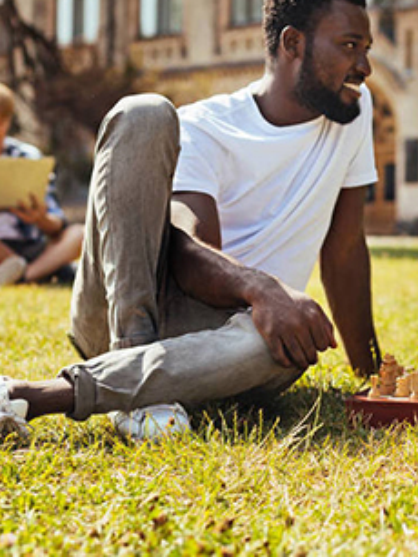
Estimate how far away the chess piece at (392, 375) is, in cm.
333.4
